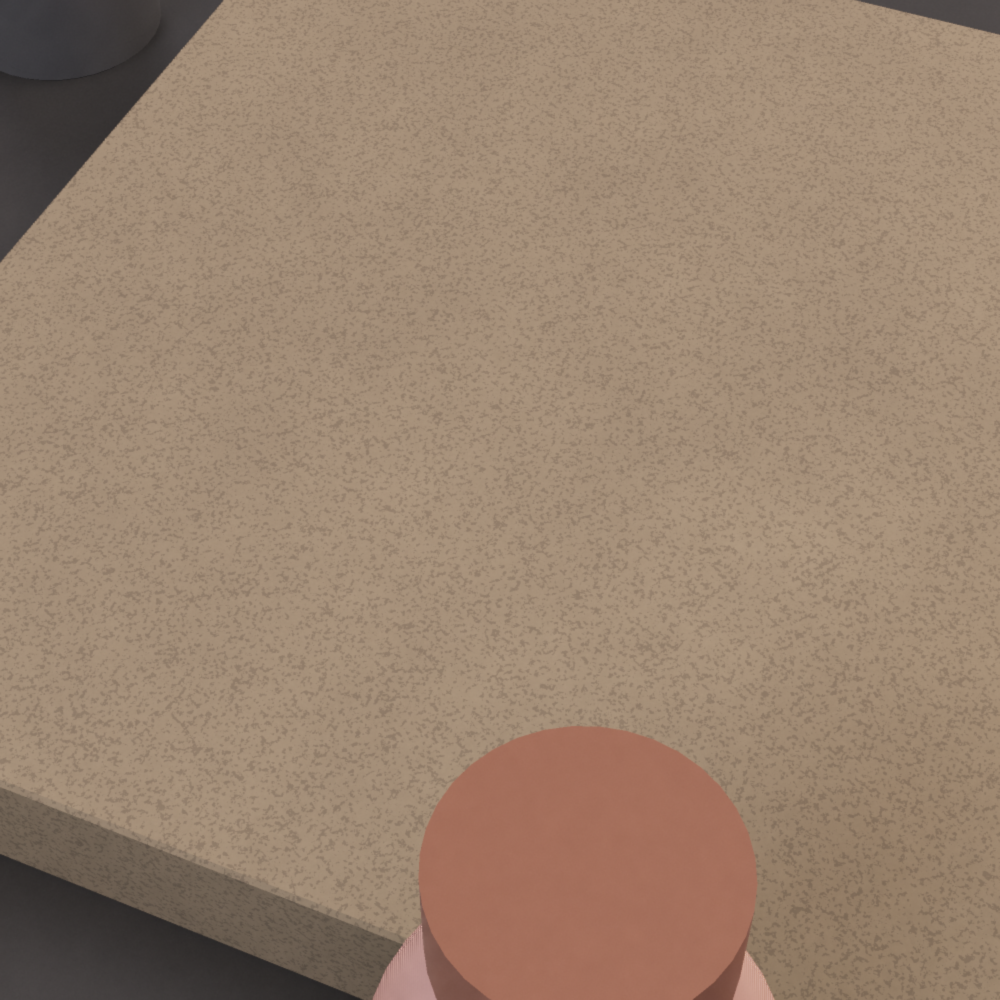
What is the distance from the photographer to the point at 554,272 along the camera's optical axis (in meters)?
0.367

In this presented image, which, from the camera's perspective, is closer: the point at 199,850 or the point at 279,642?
the point at 199,850

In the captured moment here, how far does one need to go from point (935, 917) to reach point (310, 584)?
0.375ft

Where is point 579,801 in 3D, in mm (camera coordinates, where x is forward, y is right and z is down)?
(172, 7, 27)

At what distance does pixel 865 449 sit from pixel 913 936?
9.5 cm

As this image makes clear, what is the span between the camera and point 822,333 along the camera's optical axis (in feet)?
1.167

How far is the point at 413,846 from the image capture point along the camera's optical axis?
0.940 feet

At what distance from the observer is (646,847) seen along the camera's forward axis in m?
0.169

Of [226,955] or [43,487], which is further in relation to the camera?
[43,487]

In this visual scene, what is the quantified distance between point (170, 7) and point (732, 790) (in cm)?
26.7

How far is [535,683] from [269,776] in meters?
0.045

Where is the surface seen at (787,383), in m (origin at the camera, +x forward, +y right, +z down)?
(0.348, 0.053, -0.021)

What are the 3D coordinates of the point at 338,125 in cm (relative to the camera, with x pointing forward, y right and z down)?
(39.5, -3.4, -7.8)

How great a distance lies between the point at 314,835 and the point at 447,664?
0.037 m

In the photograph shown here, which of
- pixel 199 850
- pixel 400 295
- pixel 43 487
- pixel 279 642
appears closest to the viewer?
pixel 199 850

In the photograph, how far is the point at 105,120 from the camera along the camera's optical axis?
438mm

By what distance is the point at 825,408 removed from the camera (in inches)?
13.53

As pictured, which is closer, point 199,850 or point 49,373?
point 199,850

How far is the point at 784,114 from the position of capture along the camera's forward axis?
0.397 metres

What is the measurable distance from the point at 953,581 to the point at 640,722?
61mm

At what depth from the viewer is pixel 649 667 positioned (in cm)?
30.7

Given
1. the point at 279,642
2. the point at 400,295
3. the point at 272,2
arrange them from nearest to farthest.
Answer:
1. the point at 279,642
2. the point at 400,295
3. the point at 272,2

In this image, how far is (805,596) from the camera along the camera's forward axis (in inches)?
12.46
